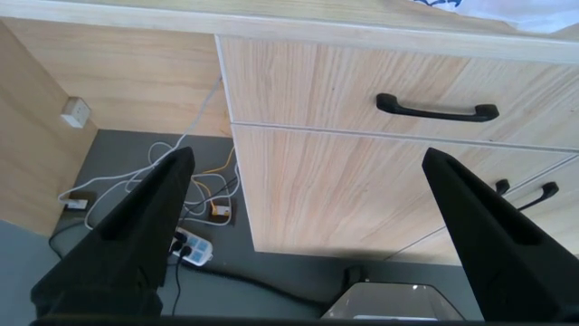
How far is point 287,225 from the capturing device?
66.1 cm

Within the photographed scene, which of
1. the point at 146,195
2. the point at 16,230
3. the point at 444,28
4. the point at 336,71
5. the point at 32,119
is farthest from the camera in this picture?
the point at 16,230

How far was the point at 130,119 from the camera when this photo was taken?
3.325 feet

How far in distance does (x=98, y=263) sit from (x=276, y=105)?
0.834ft

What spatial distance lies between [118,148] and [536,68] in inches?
43.90

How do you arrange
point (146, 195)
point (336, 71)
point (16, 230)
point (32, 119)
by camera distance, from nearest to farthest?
point (146, 195), point (336, 71), point (32, 119), point (16, 230)

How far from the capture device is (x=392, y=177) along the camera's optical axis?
436 mm

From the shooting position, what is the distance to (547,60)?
238 millimetres

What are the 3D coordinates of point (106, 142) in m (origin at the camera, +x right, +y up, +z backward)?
(-0.634, 0.086, -1.038)

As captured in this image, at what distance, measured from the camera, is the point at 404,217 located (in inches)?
22.89

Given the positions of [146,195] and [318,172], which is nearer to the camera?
[146,195]

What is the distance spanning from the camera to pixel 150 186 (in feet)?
0.325

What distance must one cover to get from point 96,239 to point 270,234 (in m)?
0.662

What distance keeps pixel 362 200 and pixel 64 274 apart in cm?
48.4

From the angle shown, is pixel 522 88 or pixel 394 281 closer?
pixel 522 88

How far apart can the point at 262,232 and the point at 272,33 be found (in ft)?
1.797

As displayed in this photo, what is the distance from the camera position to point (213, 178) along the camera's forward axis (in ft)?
3.294

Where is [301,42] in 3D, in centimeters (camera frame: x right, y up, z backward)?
(1.0, 9.9, -23.7)

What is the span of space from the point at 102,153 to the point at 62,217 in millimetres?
234

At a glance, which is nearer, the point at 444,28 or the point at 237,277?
the point at 444,28

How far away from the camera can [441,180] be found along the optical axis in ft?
0.373

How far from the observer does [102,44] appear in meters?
0.750

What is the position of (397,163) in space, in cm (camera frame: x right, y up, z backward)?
(14.6, 0.5, -40.0)
